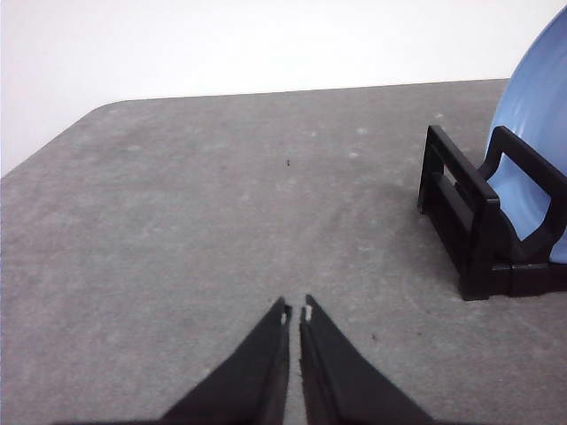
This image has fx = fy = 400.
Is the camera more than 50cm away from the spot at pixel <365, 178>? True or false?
false

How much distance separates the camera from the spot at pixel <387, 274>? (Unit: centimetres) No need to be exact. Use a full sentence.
The camera's distance to the spot at pixel <387, 274> comes out to 30cm.

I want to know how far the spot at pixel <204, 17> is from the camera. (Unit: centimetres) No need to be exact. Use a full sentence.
The distance from the camera to the spot at pixel <204, 17> is 65cm.

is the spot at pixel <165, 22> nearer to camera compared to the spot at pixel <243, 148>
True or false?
false

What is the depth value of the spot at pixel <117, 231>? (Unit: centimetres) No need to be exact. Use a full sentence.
The distance between the lens and the spot at pixel <117, 231> is 37cm.

